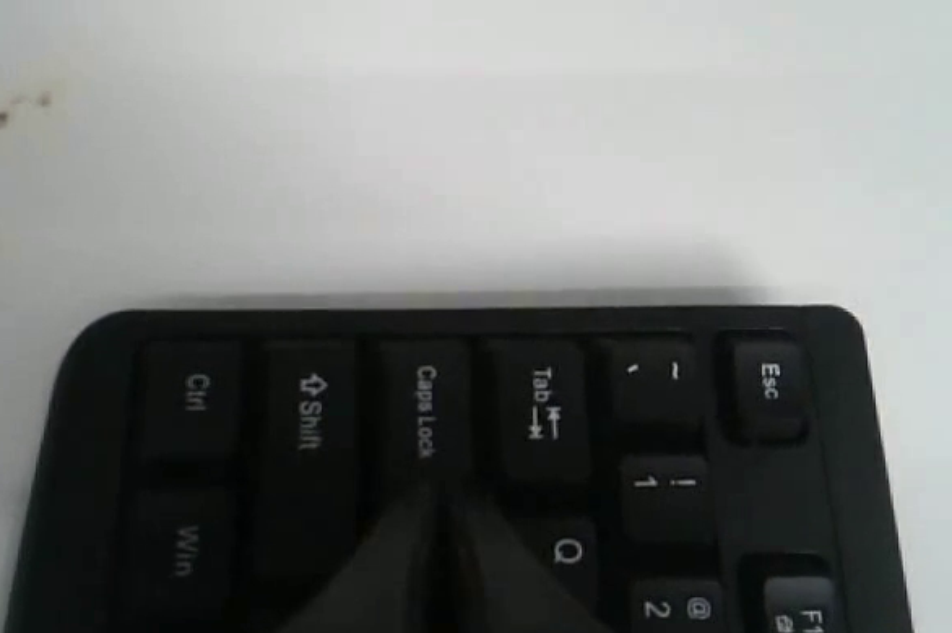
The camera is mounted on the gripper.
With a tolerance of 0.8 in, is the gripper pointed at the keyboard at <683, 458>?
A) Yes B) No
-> B)
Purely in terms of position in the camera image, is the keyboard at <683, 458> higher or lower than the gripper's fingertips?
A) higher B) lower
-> A)
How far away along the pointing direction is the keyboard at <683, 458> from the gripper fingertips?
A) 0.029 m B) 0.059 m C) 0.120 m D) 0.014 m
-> D)
